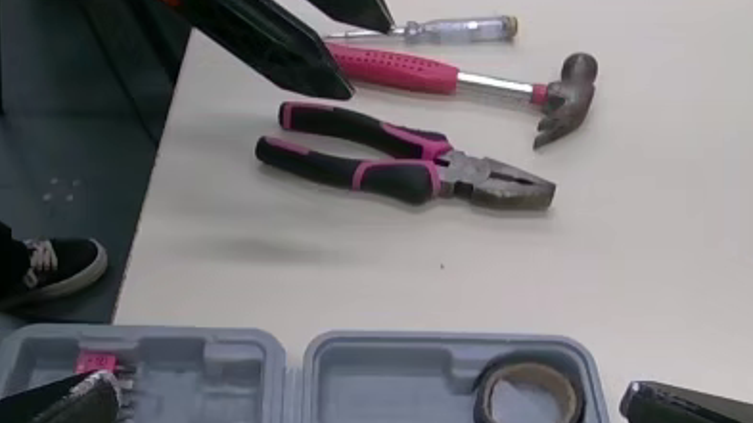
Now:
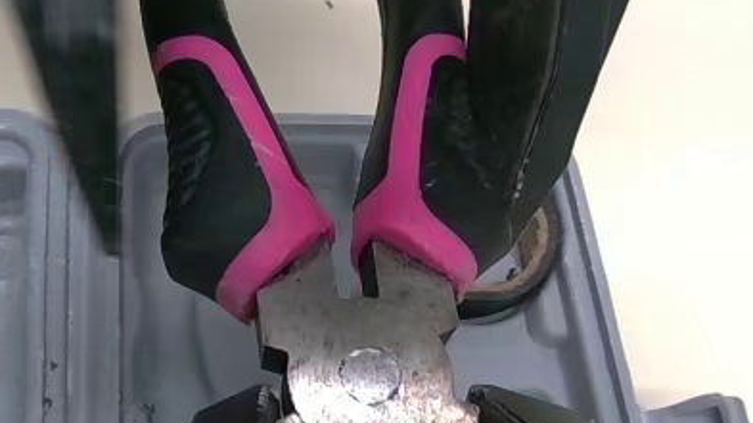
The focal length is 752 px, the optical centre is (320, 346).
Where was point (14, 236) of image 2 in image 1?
[249, 398]
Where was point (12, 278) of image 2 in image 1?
[247, 421]
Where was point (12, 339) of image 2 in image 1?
out of view
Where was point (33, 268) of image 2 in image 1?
[264, 413]
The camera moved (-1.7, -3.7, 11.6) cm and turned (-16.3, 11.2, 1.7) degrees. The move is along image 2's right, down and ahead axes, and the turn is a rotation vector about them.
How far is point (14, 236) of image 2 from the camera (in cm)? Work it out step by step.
Same point in image 1: (249, 398)
Lens distortion: small
Corrected for the turn = (249, 398) rotated by (16.3, -11.2, -1.7) degrees = (90, 183)
Shift in x = 90 - 14 = 76 px
Pixels from centre = 90 - 320 = -230 px
Depth = (focal length * move right - pixels from centre * move ahead) / shift = (752 * (-1.7) - (-230) * 11.6) / 76 = (-1278.4 - (-2668)) / 76 = 1389.6 / 76 = 18.3 cm
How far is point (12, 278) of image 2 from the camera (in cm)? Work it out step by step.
Same point in image 1: (247, 421)
Lens distortion: small
Corrected for the turn = (247, 421) rotated by (16.3, -11.2, -1.7) degrees = (90, 208)
Shift in x = 90 - 12 = 78 px
Pixels from centre = 90 - 320 = -230 px
Depth = (focal length * move right - pixels from centre * move ahead) / shift = (752 * (-1.7) - (-230) * 11.6) / 78 = (-1278.4 - (-2668)) / 78 = 1389.6 / 78 = 17.8 cm
